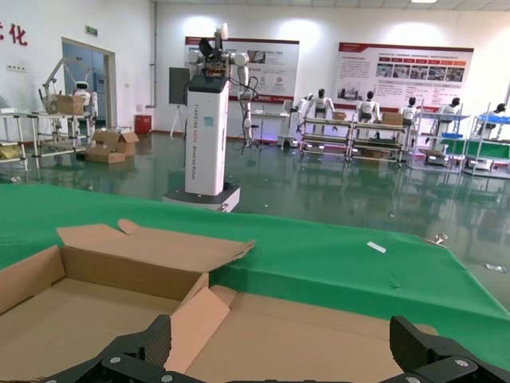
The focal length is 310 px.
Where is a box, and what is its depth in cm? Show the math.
Location: (390, 119)
Endpoints: (383, 118), (402, 119)
Apparent span = sqrt((402 - 383)^2 + (119 - 118)^2) = 19 px
Real span: about 34.6 cm
Depth = focal length * real span / apparent span = 310 * 34.6 / 19 = 564.5 cm
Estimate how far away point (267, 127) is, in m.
6.443
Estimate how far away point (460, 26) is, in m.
5.643
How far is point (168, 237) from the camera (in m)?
0.667
